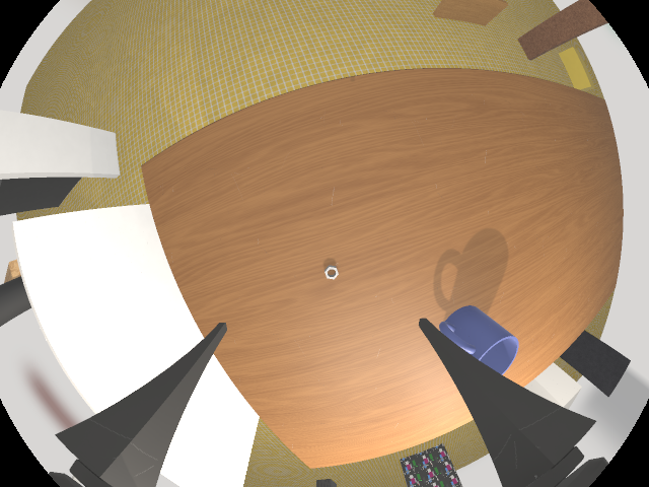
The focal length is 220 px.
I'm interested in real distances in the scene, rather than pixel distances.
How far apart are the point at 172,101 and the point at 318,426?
1571mm

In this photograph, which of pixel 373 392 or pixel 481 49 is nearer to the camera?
pixel 373 392

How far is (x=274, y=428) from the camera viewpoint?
293mm

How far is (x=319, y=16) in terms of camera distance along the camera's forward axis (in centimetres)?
83.7

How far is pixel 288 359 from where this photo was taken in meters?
0.260

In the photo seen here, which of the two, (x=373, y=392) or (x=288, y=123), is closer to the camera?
(x=288, y=123)

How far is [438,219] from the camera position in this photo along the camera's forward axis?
23.0cm

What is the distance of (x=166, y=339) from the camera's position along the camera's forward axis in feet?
1.160

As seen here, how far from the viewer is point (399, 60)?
0.909m

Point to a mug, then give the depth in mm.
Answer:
[481, 337], 190 mm

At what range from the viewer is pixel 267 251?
0.232 metres

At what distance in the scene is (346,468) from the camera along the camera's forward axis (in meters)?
1.586

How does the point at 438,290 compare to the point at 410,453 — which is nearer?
the point at 438,290

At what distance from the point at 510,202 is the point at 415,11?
5.341 ft

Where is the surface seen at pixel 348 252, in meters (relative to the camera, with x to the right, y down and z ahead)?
(0.025, 0.009, 0.235)

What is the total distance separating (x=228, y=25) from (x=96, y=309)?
1.593 metres

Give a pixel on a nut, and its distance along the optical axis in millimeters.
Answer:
(331, 276), 234 millimeters

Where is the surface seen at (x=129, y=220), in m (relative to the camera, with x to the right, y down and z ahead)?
(-0.405, -0.047, 0.339)

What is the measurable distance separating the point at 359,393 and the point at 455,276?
0.701ft
